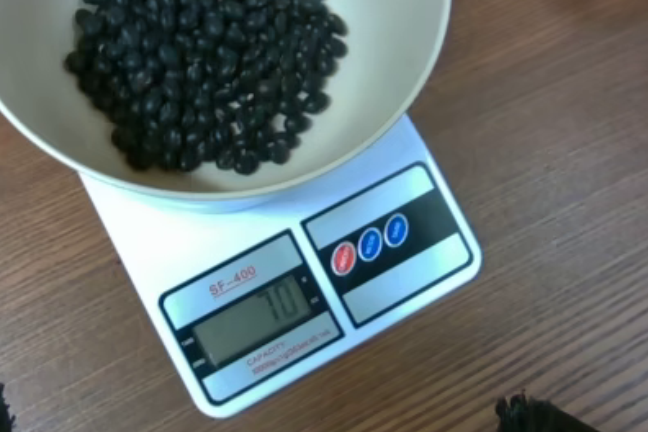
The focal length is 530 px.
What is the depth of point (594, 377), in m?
0.265
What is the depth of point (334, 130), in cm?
22.6
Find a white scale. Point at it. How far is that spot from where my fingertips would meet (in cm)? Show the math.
Where the fingertips would meet: at (265, 423), depth ≈ 9.5 cm
White scale: at (280, 280), depth ≈ 24.2 cm
Ahead = object depth − fingertip depth = 24.2 − 9.5 = 14.7 cm
Right of the fingertips ≈ 0.5 cm
Down from the fingertips ≈ -1.3 cm
Total distance = √(ahead² + right² + down²) = √(14.7² + 0.5² + (-1.3)²) = 14.8 cm
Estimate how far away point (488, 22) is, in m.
0.297
